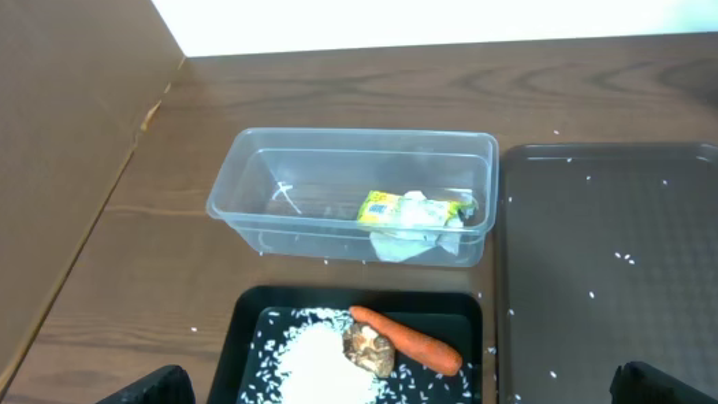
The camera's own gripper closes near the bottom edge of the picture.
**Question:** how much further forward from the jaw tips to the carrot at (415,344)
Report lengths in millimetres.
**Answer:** 288 millimetres.

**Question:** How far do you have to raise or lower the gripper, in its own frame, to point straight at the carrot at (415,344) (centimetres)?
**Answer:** Down: 23.5 centimetres.

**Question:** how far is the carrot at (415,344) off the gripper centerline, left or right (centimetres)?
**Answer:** Right: 1.1 centimetres.

